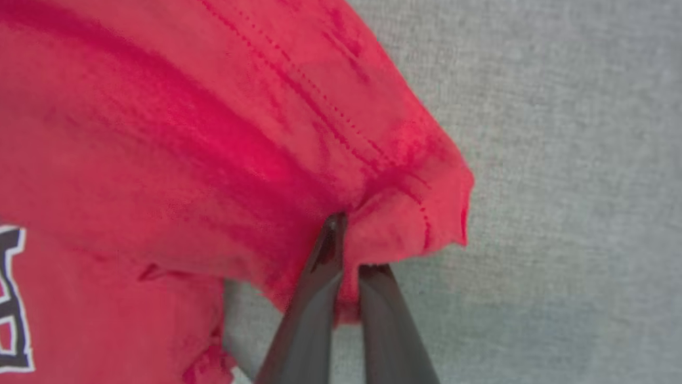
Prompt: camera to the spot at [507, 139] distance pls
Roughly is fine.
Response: About 0.10 m.

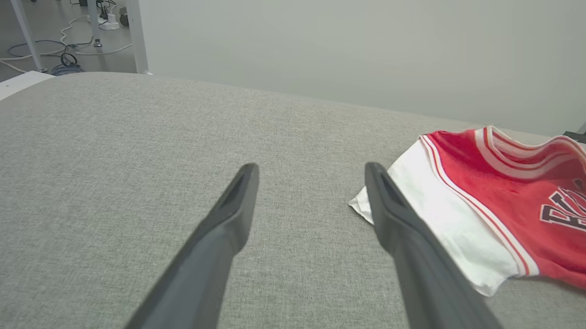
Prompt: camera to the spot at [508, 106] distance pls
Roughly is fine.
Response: About 0.67 m.

